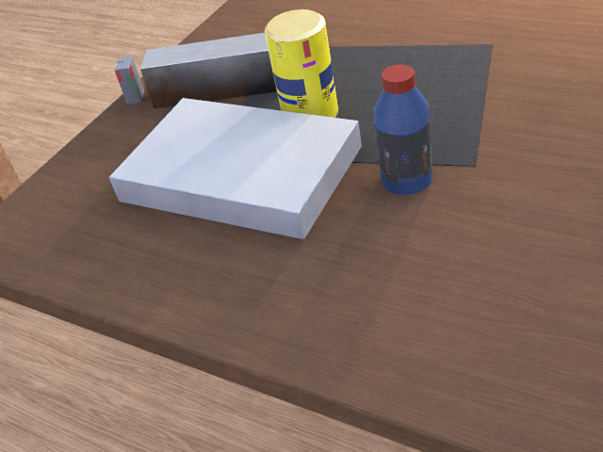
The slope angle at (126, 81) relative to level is 90°.
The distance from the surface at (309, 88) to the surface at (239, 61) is 13.0 cm.
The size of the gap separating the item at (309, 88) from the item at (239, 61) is 3.6 cm.
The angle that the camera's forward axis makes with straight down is 48°.
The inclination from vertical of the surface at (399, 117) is 28°.
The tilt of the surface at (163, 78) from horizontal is 90°.
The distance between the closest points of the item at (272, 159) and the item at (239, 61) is 4.1 cm.
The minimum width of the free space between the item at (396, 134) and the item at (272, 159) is 4.0 cm.
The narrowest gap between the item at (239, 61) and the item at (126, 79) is 2.0 cm.
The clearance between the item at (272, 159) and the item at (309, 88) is 0.9 cm.
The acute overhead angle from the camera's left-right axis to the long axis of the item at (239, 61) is 0°.
